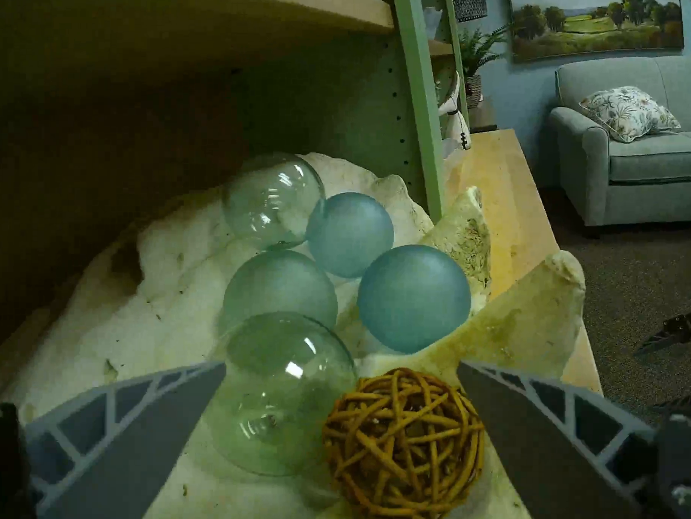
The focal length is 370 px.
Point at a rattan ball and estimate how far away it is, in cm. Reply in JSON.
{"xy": [405, 439], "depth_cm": 15.8}
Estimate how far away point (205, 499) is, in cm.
21.6
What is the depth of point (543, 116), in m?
2.43
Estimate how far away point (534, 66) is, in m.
2.30
